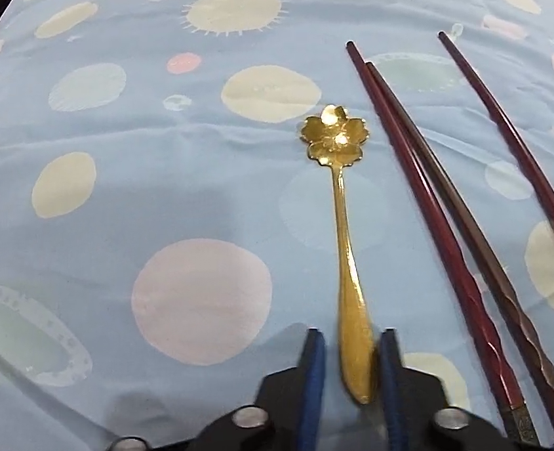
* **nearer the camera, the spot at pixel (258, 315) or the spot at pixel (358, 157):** the spot at pixel (258, 315)
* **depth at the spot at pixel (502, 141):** 17 cm
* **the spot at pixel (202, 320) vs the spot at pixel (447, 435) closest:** the spot at pixel (447, 435)
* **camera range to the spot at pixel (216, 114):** 18 cm
